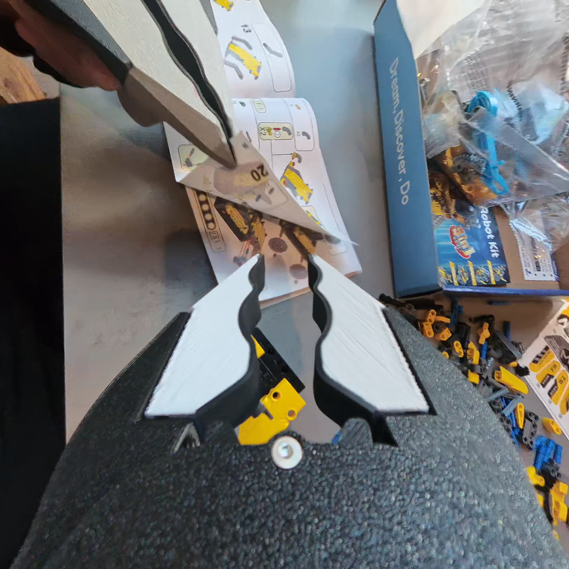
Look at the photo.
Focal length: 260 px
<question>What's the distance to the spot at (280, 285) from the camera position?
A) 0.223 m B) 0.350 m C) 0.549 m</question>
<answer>A</answer>
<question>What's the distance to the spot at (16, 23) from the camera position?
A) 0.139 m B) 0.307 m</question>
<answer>A</answer>
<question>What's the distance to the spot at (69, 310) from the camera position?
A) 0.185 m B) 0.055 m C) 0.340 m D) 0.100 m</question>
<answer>A</answer>
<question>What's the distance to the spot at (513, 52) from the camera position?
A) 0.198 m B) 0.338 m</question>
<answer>A</answer>
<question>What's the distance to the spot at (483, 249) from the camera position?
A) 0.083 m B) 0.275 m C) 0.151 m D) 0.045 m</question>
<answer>B</answer>
